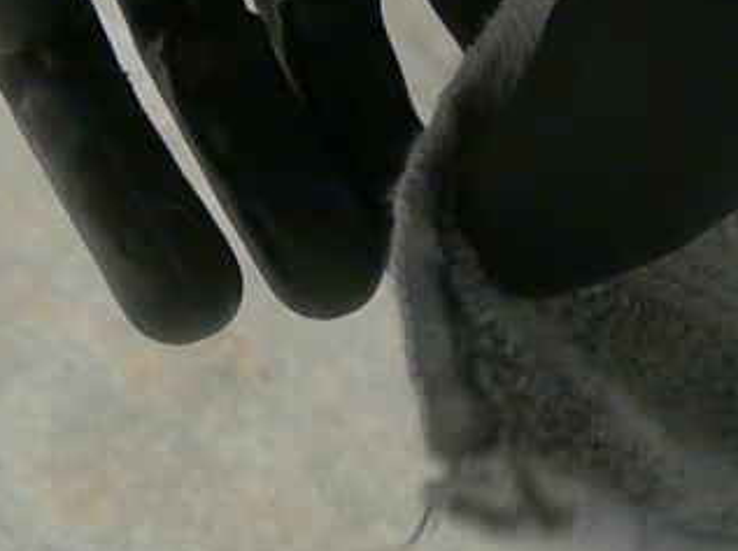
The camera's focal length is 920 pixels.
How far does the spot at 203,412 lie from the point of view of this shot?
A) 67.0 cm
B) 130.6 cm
A) 67.0 cm
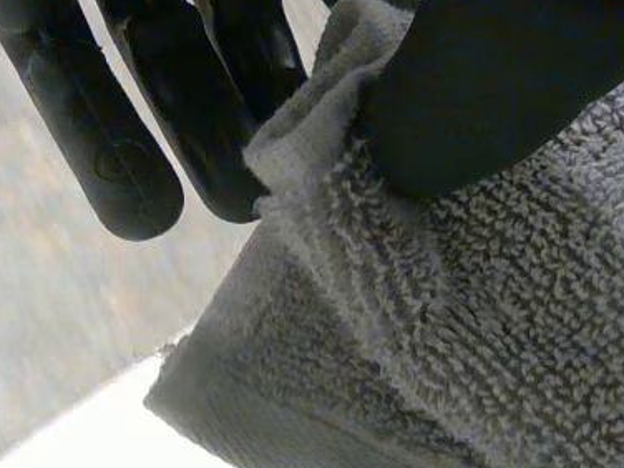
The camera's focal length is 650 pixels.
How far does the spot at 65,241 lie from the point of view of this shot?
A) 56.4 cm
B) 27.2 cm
A) 56.4 cm
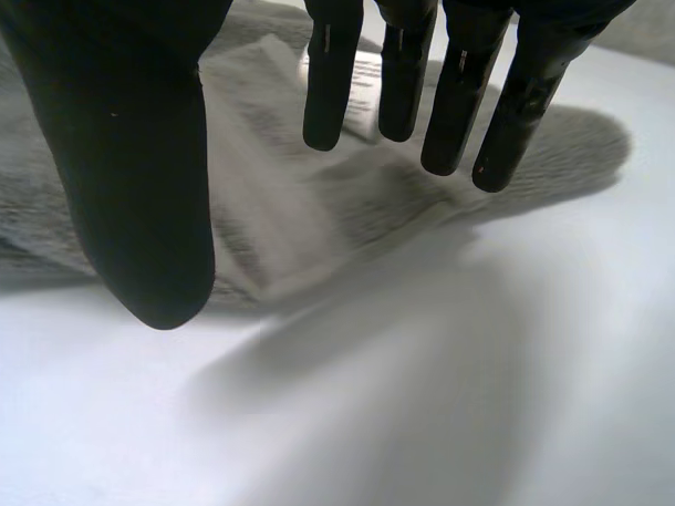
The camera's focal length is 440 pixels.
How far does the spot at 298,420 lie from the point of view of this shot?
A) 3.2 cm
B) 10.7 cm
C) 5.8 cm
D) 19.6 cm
D) 19.6 cm
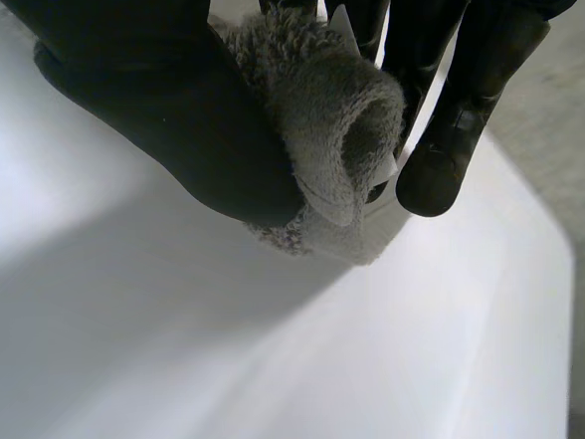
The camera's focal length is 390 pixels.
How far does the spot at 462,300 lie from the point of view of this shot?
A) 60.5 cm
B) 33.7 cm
B) 33.7 cm
